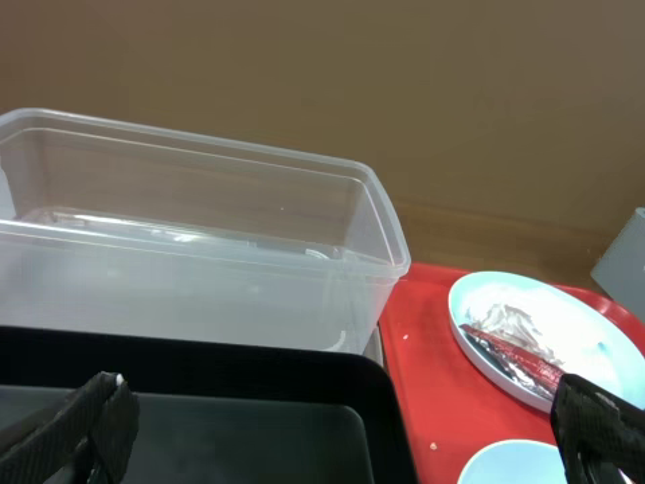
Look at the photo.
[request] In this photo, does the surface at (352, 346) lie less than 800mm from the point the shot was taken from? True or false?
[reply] True
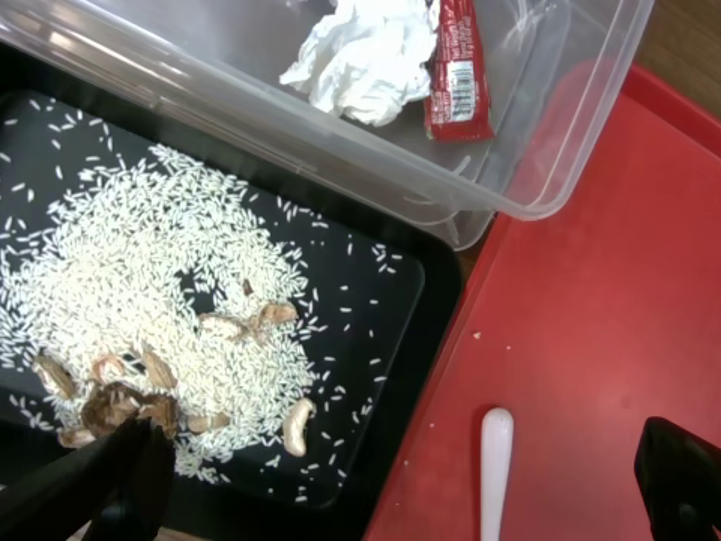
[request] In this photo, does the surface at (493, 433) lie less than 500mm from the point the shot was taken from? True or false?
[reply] True
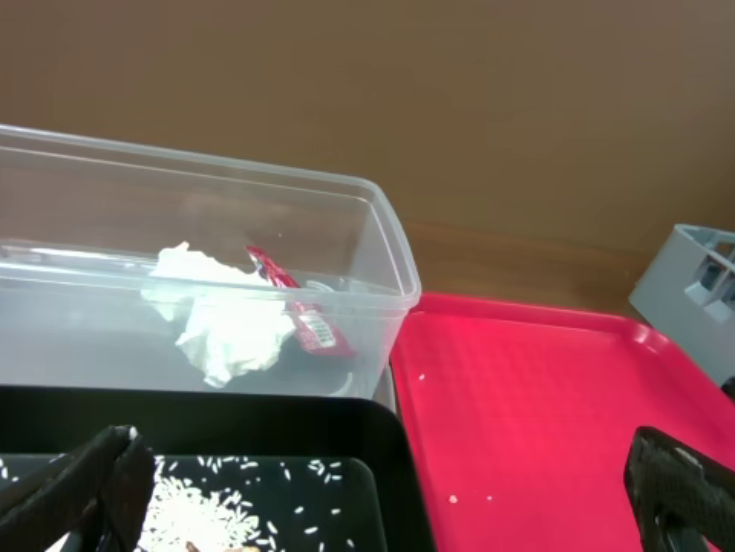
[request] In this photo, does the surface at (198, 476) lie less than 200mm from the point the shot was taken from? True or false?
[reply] False
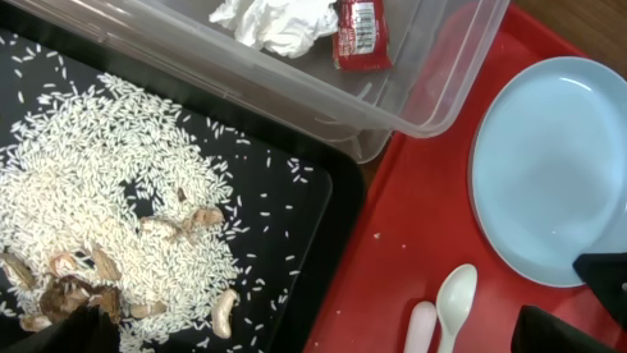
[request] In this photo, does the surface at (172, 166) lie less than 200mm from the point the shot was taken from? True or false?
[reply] False
